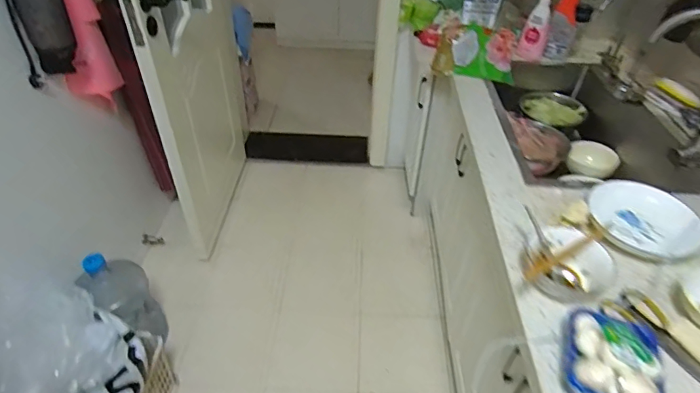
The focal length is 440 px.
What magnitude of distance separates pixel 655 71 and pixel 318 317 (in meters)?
1.363

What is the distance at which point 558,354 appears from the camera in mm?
703

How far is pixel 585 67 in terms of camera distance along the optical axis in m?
1.536

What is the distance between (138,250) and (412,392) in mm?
1206

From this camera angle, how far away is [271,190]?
2189 mm

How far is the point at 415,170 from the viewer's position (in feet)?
6.336

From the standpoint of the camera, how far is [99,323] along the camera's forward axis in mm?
1083

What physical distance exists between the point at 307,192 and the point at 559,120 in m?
1.219

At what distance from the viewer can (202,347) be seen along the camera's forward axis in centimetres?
154.6

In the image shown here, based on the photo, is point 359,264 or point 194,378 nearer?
point 194,378

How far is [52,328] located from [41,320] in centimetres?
3.0

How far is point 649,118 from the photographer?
1.358 m

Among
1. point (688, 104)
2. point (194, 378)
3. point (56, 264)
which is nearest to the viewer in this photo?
point (688, 104)

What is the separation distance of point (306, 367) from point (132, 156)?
3.275ft

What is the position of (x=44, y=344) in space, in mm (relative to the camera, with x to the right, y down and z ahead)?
(-698, 337, 1002)

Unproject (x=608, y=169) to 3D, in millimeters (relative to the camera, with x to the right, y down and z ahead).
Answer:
(776, -80, 1325)

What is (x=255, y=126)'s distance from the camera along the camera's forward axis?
2541 mm

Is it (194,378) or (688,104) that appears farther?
(194,378)

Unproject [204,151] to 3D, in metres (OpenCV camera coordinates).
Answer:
(-0.597, -0.184, 1.795)

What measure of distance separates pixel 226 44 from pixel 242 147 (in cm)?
52.5

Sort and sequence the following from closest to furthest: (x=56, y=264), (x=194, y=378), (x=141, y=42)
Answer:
(x=141, y=42), (x=194, y=378), (x=56, y=264)

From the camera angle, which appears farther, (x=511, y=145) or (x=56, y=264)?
(x=56, y=264)

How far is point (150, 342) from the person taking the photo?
126.1cm
